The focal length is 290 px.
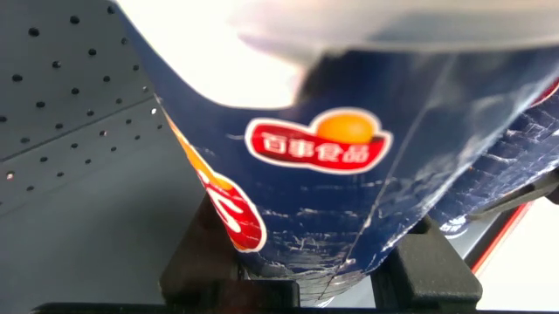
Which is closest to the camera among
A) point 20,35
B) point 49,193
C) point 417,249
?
point 417,249

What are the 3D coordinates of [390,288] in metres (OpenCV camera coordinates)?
(0.029, 0.033, 0.073)

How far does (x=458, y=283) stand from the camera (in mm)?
66

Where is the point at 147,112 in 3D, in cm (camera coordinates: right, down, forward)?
(-13.6, -5.0, 29.3)

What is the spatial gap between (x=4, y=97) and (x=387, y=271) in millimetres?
275

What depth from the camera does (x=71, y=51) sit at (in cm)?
21.8

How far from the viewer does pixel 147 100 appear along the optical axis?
286 mm

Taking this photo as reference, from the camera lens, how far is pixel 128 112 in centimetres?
27.9

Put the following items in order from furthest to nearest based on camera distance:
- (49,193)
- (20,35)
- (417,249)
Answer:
(49,193) → (20,35) → (417,249)

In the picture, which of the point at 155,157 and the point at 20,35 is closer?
the point at 20,35

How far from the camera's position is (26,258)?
0.814ft

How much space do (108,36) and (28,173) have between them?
140 millimetres

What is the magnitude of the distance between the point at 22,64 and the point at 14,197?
124 mm

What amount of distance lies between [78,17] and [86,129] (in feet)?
0.32

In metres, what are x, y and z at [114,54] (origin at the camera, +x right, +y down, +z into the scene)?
(-0.140, -0.090, 0.240)

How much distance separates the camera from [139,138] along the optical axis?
0.30 m

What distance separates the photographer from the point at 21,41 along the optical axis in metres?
0.20

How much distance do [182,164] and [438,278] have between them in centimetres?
29.9

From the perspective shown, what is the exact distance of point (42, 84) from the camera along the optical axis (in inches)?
8.54

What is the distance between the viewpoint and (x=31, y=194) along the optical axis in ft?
0.85

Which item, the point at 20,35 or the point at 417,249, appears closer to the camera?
the point at 417,249

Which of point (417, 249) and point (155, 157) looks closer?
point (417, 249)

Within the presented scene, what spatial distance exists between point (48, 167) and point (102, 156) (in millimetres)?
45
